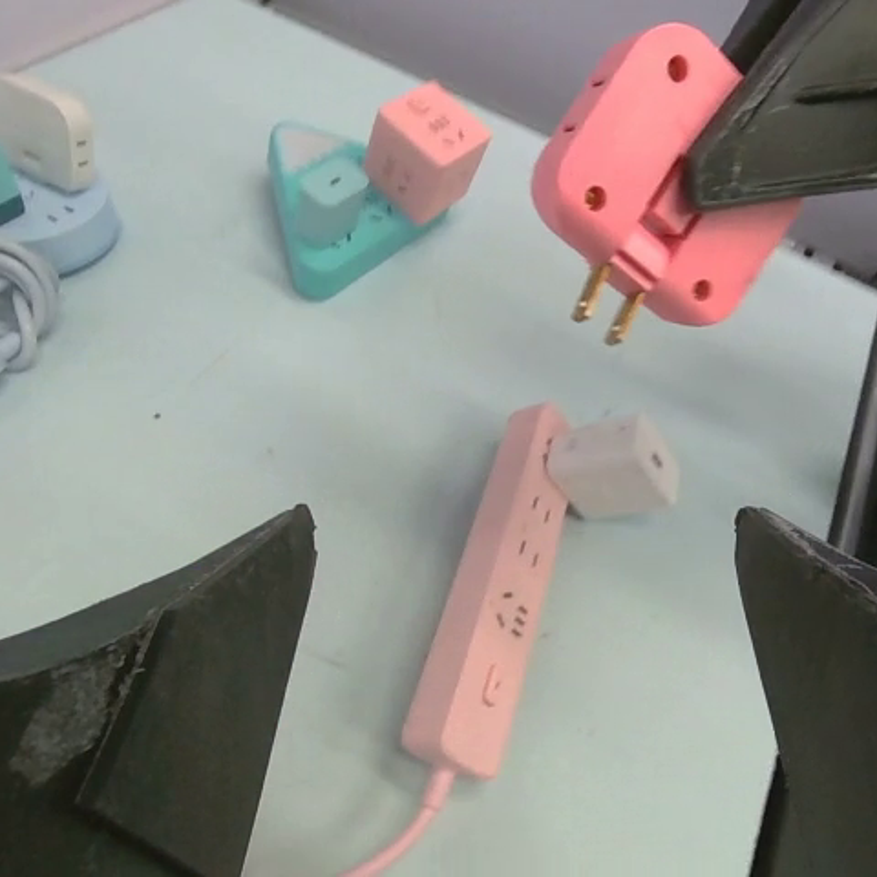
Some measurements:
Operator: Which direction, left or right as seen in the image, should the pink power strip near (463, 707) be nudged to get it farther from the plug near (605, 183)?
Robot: left
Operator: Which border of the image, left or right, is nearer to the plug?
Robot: right
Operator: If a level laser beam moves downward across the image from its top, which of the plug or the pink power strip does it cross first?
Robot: the plug
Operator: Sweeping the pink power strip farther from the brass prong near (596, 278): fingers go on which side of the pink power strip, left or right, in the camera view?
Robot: right
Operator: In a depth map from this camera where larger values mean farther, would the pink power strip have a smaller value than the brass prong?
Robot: no
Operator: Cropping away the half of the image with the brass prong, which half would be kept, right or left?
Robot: left
